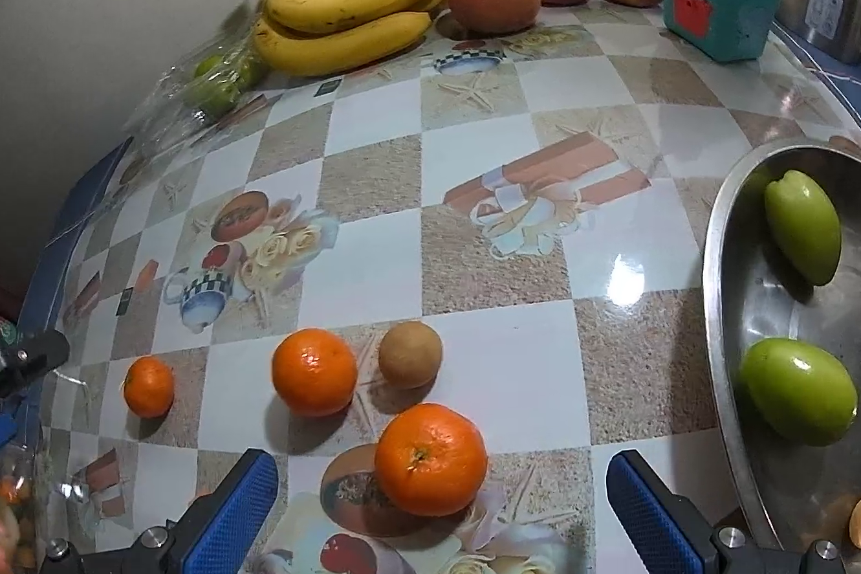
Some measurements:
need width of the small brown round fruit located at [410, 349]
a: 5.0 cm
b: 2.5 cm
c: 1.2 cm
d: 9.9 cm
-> b
